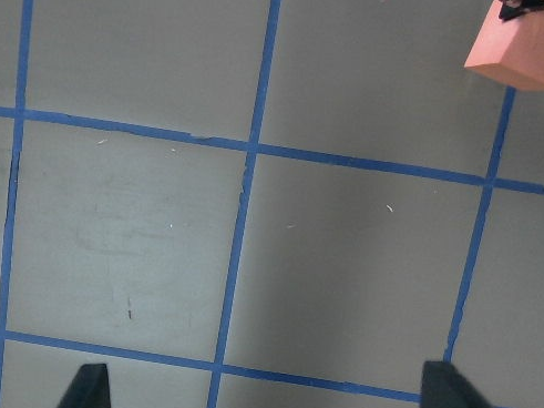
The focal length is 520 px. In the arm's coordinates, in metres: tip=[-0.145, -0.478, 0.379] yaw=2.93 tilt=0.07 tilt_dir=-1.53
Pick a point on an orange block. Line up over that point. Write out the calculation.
Orange block: pixel (524, 52)
Spot straight below the gripper: (253, 230)
Offset right in the picture ≈ 0.221 m
Offset up in the picture ≈ 0.153 m
Picture right, in the arm's axes = (cos(yaw), sin(yaw)) = (cos(2.93), sin(2.93)) = (-0.978, 0.210)
Picture up, in the arm's axes = (-sin(yaw), cos(yaw)) = (-0.210, -0.978)
Move = offset right × picture right + offset up × picture up = 0.221 × (-0.978, 0.210) + 0.153 × (-0.210, -0.978) = (-0.248, -0.103) m
New position = tip + move = (-0.145, -0.478) + (-0.248, -0.103) = (-0.393, -0.581) m
Distance to move = √((-0.248)² + (-0.103)²) = 0.269 m
Lined up before moving (within 0.02 m)? 0.269 ≥ 0.02, so no
